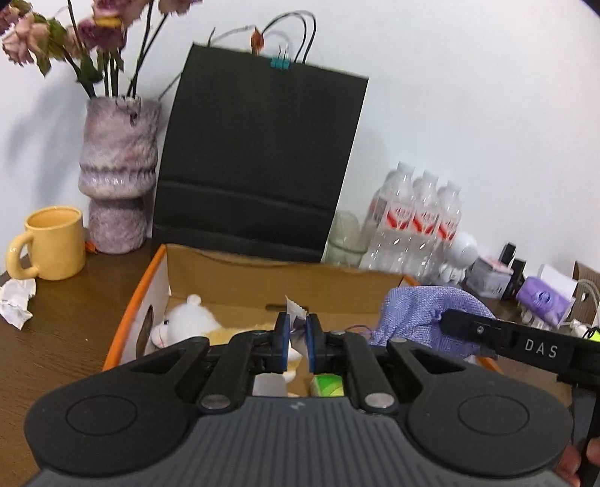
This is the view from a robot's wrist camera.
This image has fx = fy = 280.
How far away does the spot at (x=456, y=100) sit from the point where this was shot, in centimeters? approximately 46.3 centimeters
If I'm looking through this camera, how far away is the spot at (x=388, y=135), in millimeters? approximately 481 millimeters
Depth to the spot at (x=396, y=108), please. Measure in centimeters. approximately 46.0 centimeters
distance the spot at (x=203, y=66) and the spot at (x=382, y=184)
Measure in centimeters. approximately 38.4 centimeters
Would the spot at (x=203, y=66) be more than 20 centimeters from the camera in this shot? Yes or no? yes
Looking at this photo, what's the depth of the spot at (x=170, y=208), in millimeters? approximately 362 millimeters
